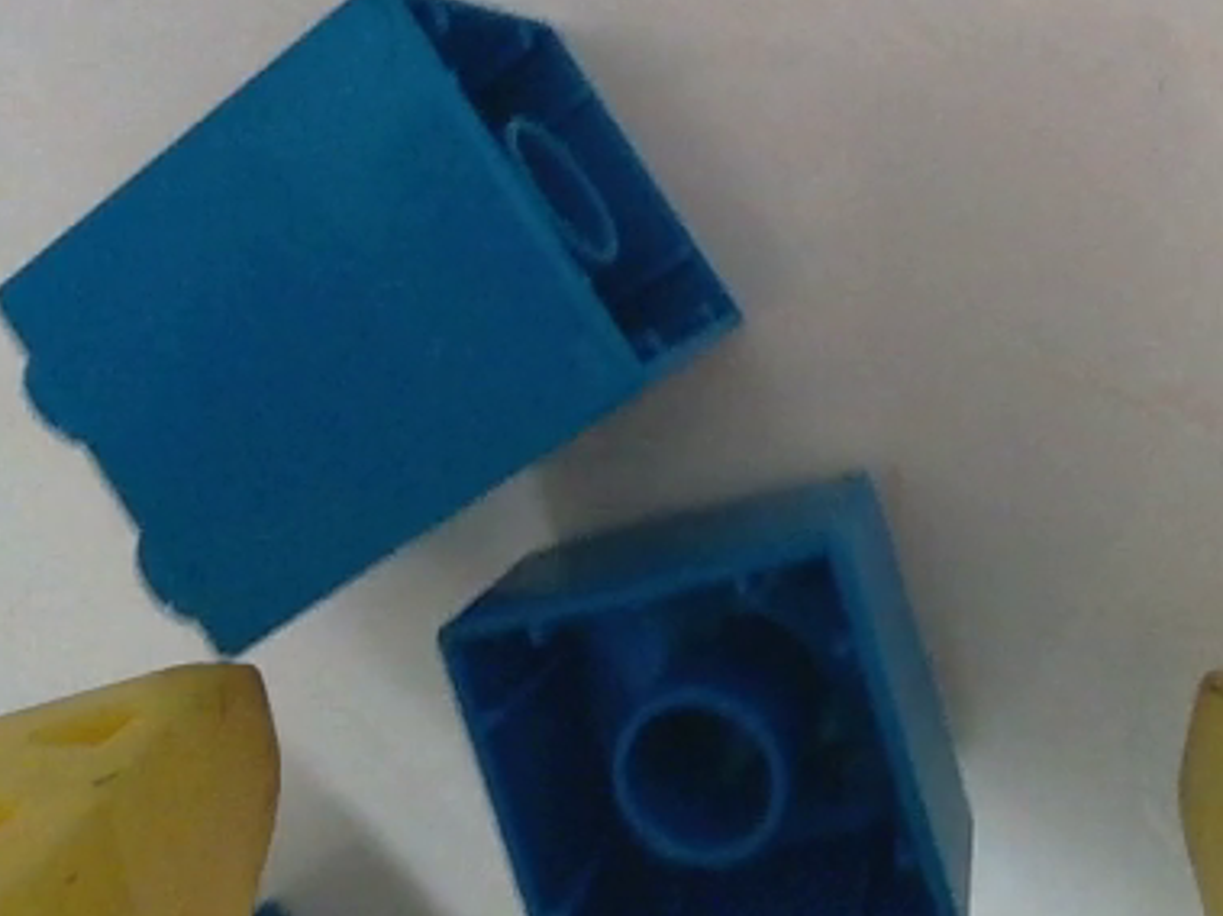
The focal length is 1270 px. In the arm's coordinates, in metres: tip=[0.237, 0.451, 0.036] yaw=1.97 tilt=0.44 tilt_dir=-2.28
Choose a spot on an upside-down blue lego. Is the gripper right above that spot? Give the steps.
Upside-down blue lego: pixel (714, 775)
Spot straight below the gripper: (731, 730)
Offset right in the image ≈ -0.002 m
Offset up in the image ≈ -0.005 m
Image right, in the arm's axes = (cos(yaw), sin(yaw)) = (cos(1.97), sin(1.97)) = (-0.389, 0.921)
Image up, in the arm's axes = (-sin(yaw), cos(yaw)) = (-0.921, -0.389)
Move = offset right × image right + offset up × image up = -0.002 × (-0.389, 0.921) + (-0.005) × (-0.921, -0.389) = (0.005, 0.000) m
New position = tip + move = (0.237, 0.451) + (0.005, 0.000) = (0.242, 0.451) m
Distance to move = √(0.005² + 0.000²) = 0.005 m
Lined up (within 0.02 m)? 0.005 < 0.02, so yes
